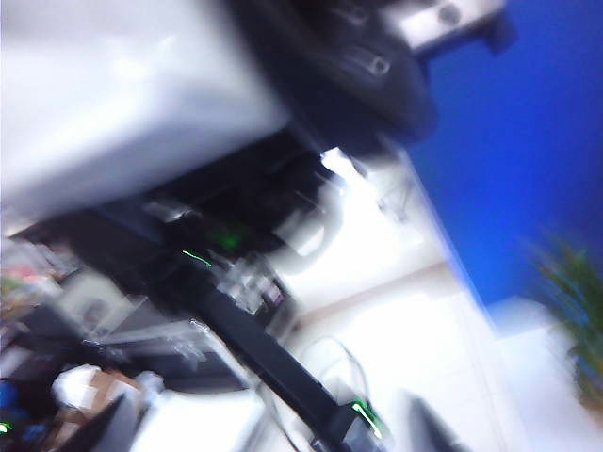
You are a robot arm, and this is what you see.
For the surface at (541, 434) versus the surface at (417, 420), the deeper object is the surface at (541, 434).
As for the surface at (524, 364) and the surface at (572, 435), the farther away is the surface at (524, 364).
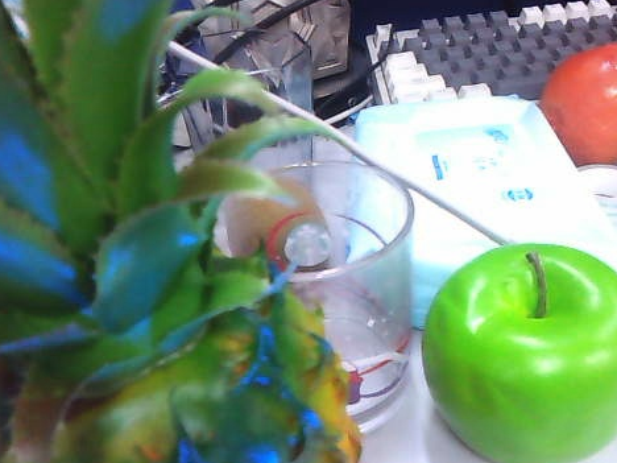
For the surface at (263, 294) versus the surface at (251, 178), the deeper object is the surface at (263, 294).
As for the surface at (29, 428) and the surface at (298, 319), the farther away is the surface at (298, 319).
